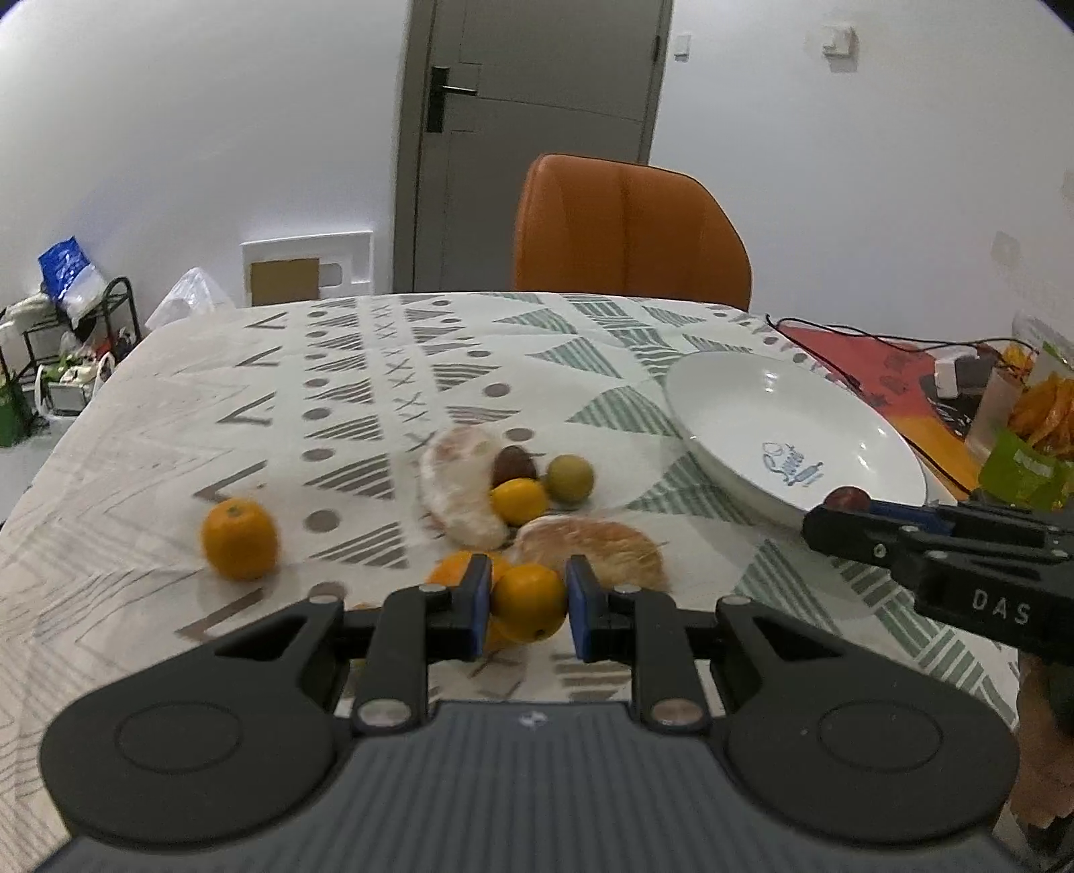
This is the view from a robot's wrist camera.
**Which direction, right or left from the camera's perspective, does the greenish round fruit at (569, 479) travel if someone pushes it directly away from the mandarin at (240, 539)?**
Right

**Is the claim 'the dark brown fruit at (514, 465) is nearer the camera than the small orange fruit at (529, 603)' true?**
No

**Is a leftward sweep from the image centre the one that risks meeting the mandarin at (240, 539)?**
Yes

